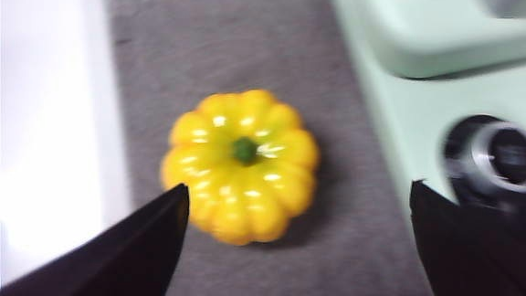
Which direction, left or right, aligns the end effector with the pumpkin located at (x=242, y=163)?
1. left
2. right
1
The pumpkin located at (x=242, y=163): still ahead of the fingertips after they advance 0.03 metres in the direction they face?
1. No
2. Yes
2
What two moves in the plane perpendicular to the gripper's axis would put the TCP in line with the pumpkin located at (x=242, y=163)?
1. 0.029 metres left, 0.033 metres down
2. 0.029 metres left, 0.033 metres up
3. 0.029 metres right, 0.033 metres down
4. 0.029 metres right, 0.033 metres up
1
